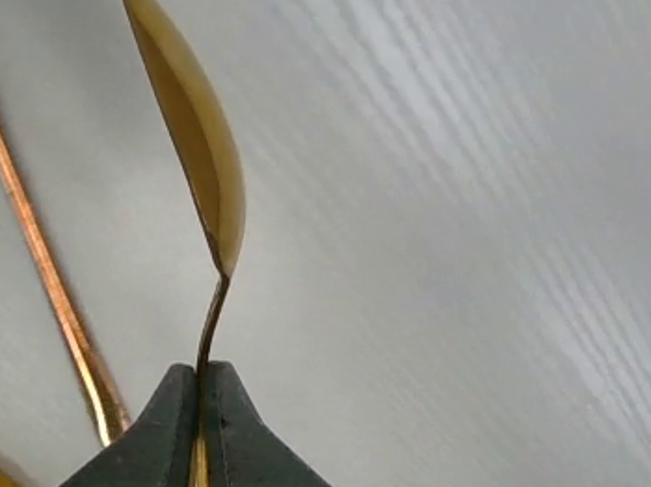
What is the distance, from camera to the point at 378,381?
24.7 cm

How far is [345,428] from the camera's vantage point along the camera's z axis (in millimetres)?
253

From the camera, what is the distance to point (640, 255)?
0.816 ft

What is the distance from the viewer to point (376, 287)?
23.1cm

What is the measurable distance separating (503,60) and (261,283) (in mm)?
92

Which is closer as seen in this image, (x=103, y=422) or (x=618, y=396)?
(x=103, y=422)

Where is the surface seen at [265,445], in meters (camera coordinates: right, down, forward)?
(-0.008, 0.028, 0.099)

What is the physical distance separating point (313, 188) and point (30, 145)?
7.9 cm

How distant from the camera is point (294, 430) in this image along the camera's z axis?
0.248 meters

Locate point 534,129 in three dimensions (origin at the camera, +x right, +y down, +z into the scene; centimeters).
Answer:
(5.9, -3.3, 22.1)

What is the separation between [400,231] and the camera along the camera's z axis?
22.5cm

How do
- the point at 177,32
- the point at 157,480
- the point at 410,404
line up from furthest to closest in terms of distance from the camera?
the point at 410,404
the point at 177,32
the point at 157,480

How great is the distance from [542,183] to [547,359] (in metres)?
0.066

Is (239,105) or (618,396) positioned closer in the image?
(239,105)

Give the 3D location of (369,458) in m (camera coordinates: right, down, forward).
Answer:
(0.015, 0.076, 0.261)

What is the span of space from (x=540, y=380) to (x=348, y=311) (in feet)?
0.254

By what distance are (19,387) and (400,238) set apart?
5.01 inches

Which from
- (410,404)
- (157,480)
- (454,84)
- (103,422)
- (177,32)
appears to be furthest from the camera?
(410,404)

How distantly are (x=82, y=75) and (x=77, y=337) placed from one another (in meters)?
0.080

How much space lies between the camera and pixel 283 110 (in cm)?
20.0

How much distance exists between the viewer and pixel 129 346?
0.220 m

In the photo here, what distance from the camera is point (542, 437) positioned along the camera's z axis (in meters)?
0.275

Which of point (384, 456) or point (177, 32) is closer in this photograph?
point (177, 32)
